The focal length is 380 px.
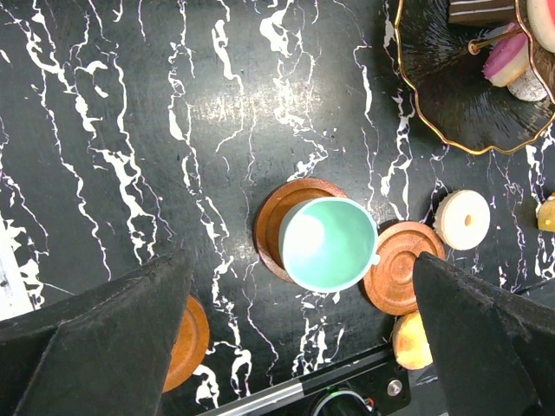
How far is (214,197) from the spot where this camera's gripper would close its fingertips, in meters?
0.226

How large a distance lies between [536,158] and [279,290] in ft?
1.236

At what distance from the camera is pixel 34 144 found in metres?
0.319

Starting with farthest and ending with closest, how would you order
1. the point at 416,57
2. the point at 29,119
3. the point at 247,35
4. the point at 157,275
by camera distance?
the point at 416,57 → the point at 247,35 → the point at 29,119 → the point at 157,275

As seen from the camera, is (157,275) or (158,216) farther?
(158,216)

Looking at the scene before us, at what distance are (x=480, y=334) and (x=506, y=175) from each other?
445 mm

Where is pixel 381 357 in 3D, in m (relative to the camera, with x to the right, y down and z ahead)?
(0.125, 0.179, 0.437)

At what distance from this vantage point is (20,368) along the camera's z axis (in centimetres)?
6.4

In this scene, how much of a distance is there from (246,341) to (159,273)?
290 mm

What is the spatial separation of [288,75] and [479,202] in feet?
0.843

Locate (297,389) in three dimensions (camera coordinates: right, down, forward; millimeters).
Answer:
(22, 201, 410)

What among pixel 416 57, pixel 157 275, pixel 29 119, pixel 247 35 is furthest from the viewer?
pixel 416 57

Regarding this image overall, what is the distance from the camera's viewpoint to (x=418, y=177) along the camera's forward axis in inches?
16.51

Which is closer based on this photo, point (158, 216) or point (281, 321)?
point (158, 216)

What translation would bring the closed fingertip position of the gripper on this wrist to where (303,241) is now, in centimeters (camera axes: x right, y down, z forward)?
(1.9, 1.6, 24.0)

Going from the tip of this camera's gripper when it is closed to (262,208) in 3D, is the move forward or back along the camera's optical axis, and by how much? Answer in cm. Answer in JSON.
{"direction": "forward", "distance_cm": 22.1}

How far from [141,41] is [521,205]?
479mm

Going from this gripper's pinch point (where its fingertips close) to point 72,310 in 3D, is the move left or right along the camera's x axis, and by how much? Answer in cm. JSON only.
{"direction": "left", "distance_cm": 5.6}

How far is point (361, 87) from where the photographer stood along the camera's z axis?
389 millimetres

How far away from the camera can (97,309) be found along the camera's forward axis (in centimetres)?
8.9

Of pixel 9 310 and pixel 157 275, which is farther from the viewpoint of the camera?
pixel 9 310

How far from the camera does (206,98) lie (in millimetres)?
350

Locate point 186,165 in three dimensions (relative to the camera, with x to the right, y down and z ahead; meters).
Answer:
(-0.083, -0.039, 0.352)

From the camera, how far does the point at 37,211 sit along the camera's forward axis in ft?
1.069

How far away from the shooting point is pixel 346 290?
1.350ft

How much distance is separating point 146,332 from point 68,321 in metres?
0.033

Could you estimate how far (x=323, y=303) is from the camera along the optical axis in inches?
16.01
